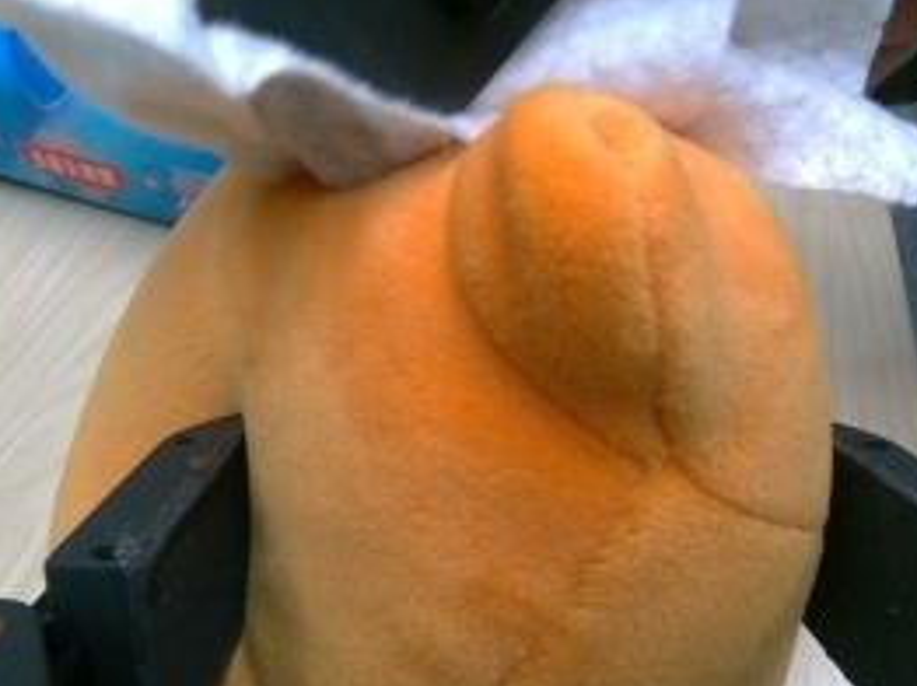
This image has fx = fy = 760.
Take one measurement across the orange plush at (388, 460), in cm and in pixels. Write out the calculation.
Actual size ≈ 9.5 cm
Endpoints: (71, 460), (827, 460)
Apparent size = 827 - 71 = 756 px
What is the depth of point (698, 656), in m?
0.07
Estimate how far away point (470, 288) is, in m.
0.07
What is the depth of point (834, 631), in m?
0.09
